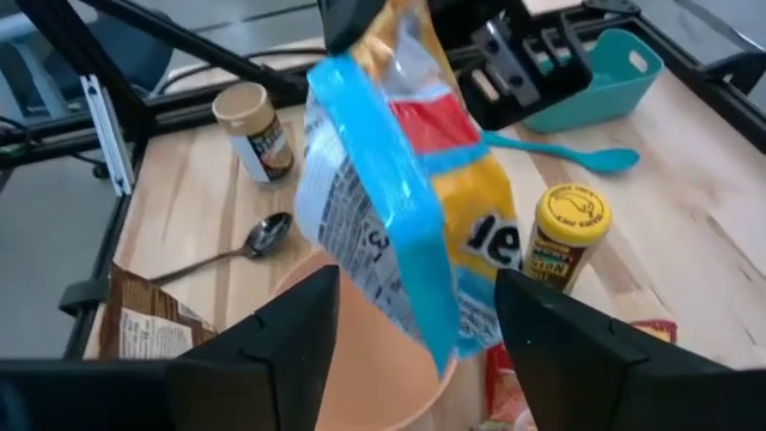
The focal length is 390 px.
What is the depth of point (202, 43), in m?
0.485
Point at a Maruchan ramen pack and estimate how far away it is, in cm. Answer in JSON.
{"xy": [405, 199], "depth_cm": 8.0}
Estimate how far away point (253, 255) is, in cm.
41.3
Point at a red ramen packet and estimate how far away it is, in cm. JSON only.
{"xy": [504, 411], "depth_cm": 26.7}
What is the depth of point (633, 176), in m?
0.415
